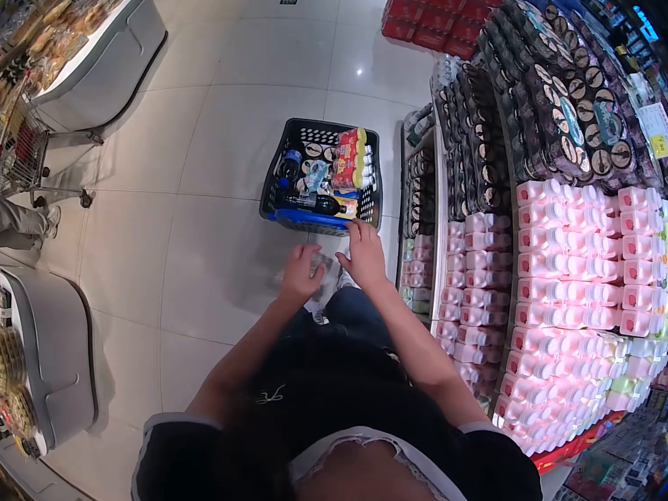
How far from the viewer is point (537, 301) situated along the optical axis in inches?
19.53

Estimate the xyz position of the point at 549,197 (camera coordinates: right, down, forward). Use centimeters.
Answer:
(51.9, -12.3, 49.2)

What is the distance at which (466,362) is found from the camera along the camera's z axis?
73.6 centimetres

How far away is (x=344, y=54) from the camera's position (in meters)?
1.592

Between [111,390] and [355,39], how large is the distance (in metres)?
3.049

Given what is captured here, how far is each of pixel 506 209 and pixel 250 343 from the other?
820 mm

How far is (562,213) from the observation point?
1.543 feet

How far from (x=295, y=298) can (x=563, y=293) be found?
0.592m

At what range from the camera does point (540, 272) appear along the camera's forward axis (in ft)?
1.667

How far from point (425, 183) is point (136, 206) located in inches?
64.94

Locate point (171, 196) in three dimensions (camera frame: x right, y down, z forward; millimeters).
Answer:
(-949, -314, 1374)

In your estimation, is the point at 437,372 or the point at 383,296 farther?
the point at 383,296

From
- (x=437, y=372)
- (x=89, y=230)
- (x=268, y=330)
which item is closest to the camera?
(x=437, y=372)

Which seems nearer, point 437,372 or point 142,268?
point 437,372

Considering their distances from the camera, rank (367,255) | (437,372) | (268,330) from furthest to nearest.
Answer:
(367,255)
(268,330)
(437,372)

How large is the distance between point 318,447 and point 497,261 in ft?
2.503

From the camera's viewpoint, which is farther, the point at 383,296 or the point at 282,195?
the point at 282,195

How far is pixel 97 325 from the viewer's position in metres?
1.202

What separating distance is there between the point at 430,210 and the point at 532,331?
0.886m

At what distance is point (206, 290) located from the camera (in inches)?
53.01

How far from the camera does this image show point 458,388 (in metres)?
0.333

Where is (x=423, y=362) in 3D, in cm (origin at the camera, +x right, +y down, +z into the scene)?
(13.8, 17.0, 37.7)

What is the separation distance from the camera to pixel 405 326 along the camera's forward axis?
1.409 ft
